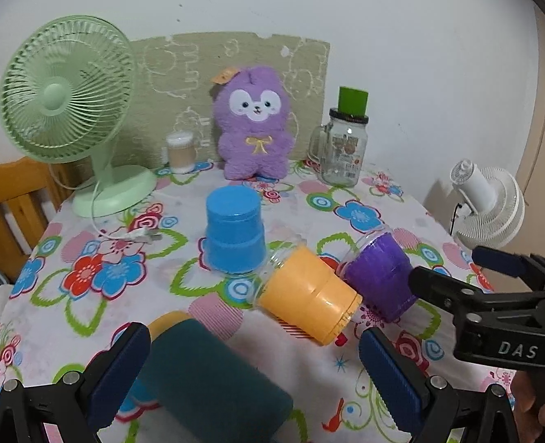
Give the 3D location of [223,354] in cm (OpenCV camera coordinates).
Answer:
(-3.1, 8.6, 14.6)

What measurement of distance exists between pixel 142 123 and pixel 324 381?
0.53m

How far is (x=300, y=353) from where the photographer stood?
19.7 centimetres

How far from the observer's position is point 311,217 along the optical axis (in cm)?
37.3

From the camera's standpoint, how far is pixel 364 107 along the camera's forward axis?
1.292 ft

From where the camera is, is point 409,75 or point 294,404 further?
point 409,75

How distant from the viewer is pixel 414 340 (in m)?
0.21

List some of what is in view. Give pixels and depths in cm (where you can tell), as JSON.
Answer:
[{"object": "dark teal cup", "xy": [209, 388], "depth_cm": 12.1}, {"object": "cotton swab jar", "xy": [180, 151], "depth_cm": 45.1}, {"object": "glass mug jar", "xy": [344, 147]}, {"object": "purple cup", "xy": [380, 277], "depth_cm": 21.7}, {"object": "blue cup", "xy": [234, 233], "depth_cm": 23.5}, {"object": "orange cup", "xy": [308, 294], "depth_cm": 18.8}]

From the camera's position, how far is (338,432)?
13.7 cm

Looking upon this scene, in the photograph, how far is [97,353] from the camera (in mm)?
167

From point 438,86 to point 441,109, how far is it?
0.239 ft

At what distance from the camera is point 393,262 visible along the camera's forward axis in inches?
8.53

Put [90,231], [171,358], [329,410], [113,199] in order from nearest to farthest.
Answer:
[171,358], [329,410], [90,231], [113,199]

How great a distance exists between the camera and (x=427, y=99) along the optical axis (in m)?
0.54

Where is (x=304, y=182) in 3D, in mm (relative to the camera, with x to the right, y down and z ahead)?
(60, -75, 470)

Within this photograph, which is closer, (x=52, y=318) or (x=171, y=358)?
(x=171, y=358)

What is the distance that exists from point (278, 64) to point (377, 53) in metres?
0.25

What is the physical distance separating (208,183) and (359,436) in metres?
0.43
